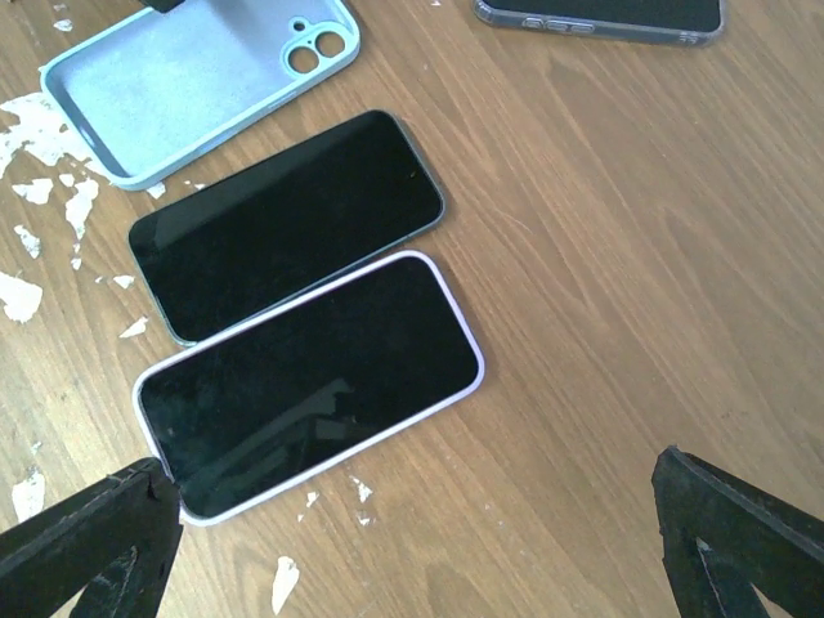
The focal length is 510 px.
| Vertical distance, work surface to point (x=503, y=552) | 0.0 cm |
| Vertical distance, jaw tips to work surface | 14.6 cm |
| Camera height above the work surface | 24.6 cm |
